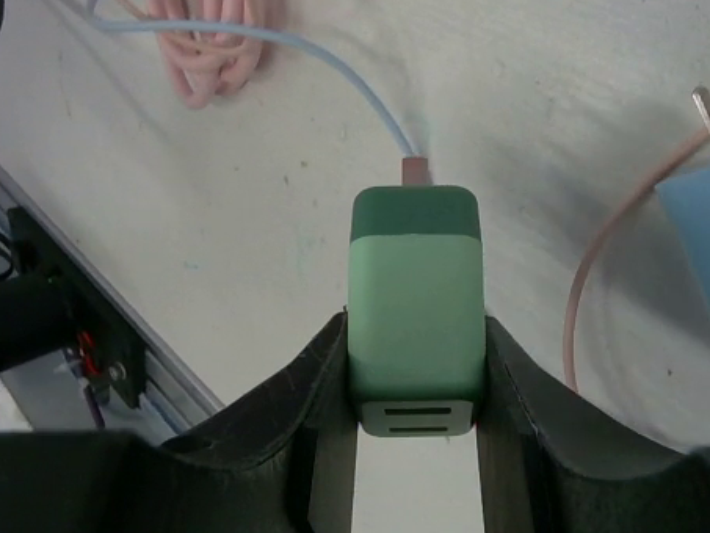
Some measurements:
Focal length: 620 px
Question: Determine whether the green plug adapter at (412, 309) is positioned farther from the camera than the surface at (282, 530).
Answer: yep

Question: In terms of distance to the camera, which is greater: the surface at (364, 290) or the surface at (174, 323)?
Answer: surface at (174, 323)

Question: For the surface at (679, 52) and the surface at (507, 154), which is farther from the camera?
Answer: surface at (507, 154)

